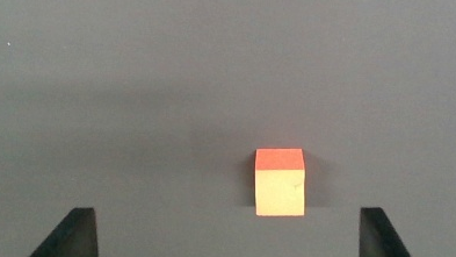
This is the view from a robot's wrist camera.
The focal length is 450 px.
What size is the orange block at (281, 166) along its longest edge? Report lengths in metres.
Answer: 0.082
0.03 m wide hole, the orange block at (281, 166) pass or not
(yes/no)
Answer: No.
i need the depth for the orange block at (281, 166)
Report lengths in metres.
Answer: 0.552
